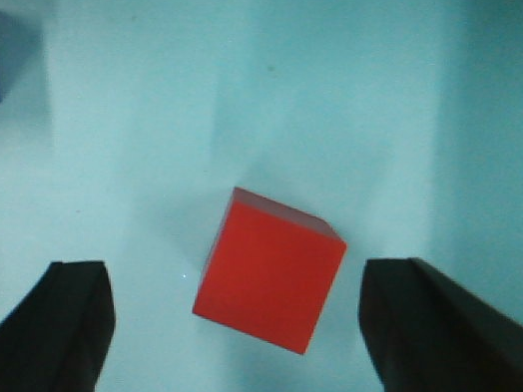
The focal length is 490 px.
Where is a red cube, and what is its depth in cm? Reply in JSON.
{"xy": [274, 257], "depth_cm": 14.8}
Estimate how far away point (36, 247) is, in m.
0.187
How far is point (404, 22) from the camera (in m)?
0.178
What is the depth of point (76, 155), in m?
0.184
